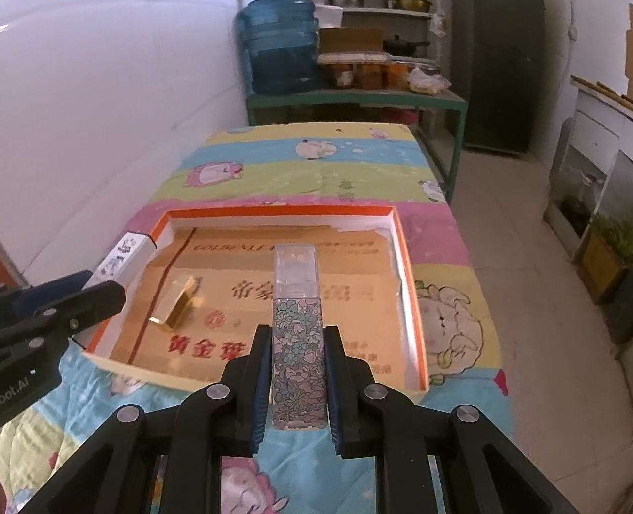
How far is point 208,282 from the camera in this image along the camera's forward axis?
0.988ft

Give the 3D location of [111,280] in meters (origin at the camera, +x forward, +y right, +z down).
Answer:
(0.131, -0.108, 0.013)

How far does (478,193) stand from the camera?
1404mm

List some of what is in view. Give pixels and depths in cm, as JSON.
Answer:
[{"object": "floral box", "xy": [298, 341], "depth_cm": 10.8}]

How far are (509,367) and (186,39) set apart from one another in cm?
124.0

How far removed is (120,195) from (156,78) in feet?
0.845

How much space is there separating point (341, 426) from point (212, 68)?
891mm

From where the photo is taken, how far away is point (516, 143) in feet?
5.619

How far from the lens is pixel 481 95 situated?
153.8cm

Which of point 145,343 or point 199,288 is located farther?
point 199,288

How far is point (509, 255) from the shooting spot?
105.4 cm

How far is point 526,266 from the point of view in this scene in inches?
39.37

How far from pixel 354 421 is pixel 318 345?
39mm

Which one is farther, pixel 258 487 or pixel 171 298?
pixel 171 298

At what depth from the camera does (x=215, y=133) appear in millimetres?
747

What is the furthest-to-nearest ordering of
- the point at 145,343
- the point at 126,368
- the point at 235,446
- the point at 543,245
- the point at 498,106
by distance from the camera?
1. the point at 498,106
2. the point at 543,245
3. the point at 145,343
4. the point at 126,368
5. the point at 235,446

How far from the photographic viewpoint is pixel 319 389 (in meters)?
0.098

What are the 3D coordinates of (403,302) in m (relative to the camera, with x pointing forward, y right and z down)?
(0.276, 0.083, 0.043)
